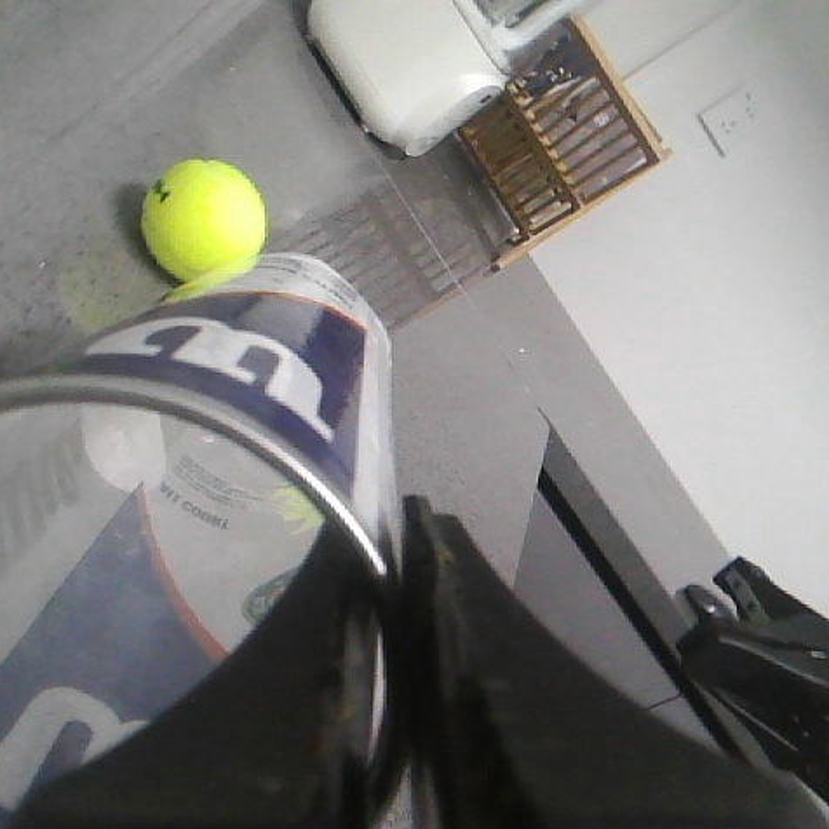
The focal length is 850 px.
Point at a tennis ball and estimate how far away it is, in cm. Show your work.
Pixel: (202, 209)
Edge pixels: (149, 248), (258, 194)
Apparent span = √((258 − 149)² + (248 − 194)²) = 122 px
Real span ≈ 6.4 cm
Depth = focal length × real span / apparent span = 850 × 6.4 / 122 = 44.6 cm
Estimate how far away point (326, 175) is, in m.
0.775
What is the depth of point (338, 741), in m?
0.069
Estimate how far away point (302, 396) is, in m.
0.119
